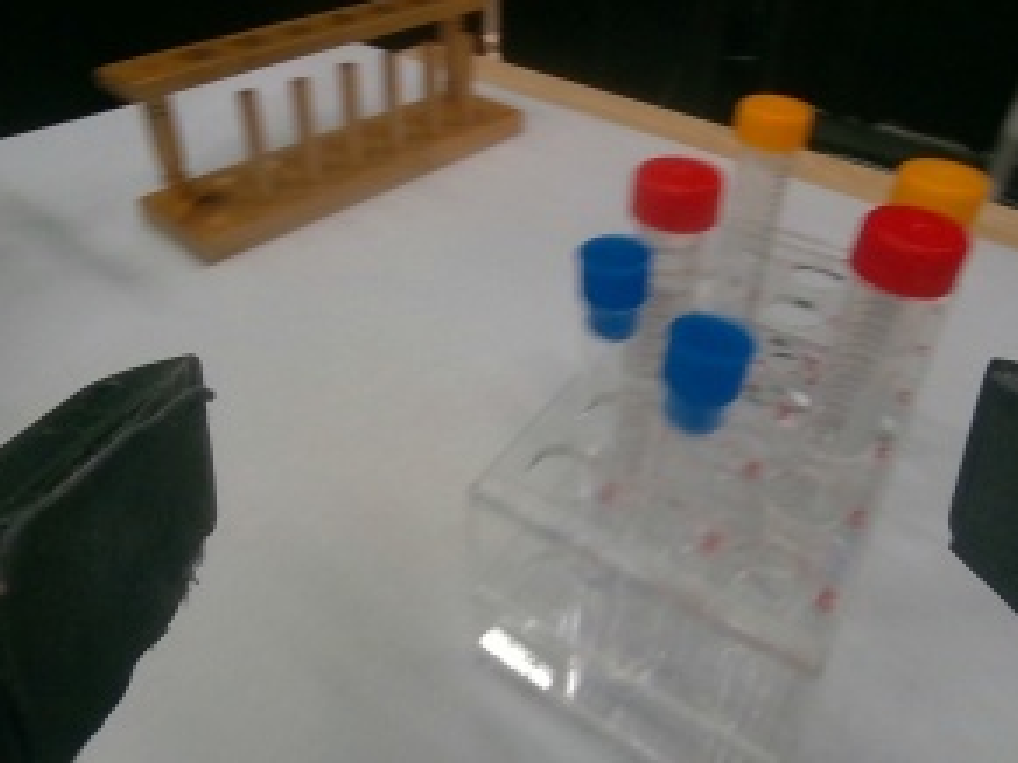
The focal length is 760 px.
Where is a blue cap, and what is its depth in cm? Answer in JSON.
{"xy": [711, 344], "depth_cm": 13.7}
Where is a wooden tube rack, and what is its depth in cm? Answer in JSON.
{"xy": [243, 204], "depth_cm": 40.2}
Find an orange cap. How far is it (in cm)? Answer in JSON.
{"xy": [774, 117], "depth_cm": 22.2}
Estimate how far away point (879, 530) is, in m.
0.250
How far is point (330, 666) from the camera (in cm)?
21.2
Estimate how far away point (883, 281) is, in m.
0.151
